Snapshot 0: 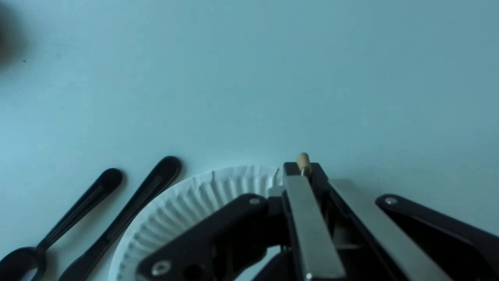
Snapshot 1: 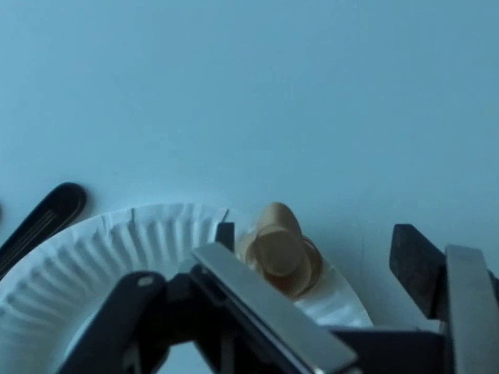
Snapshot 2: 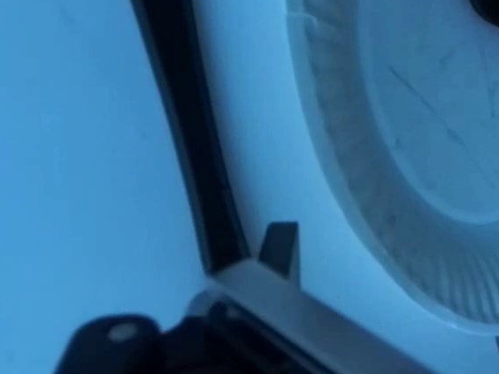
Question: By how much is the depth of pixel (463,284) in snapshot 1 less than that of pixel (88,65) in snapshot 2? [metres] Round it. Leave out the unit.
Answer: 0.06

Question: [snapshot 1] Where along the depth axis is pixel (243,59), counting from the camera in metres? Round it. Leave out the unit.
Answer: 0.19

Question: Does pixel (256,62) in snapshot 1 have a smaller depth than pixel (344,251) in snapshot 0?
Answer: No.

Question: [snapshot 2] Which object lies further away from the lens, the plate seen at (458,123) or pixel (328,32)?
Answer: plate seen at (458,123)

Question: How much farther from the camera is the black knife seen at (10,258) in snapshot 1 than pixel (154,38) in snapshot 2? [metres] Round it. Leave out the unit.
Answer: 0.04

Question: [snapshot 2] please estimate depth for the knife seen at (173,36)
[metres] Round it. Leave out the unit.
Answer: 0.17

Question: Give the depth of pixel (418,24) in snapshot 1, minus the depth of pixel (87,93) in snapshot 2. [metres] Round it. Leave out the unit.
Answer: 0.03

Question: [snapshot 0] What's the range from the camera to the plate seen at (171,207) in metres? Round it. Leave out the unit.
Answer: 0.21

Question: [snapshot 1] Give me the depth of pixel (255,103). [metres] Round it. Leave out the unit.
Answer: 0.20

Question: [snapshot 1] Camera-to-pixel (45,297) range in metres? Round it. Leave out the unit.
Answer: 0.20

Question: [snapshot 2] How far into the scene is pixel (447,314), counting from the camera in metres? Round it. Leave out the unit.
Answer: 0.21

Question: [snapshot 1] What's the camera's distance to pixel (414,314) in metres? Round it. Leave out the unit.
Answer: 0.21

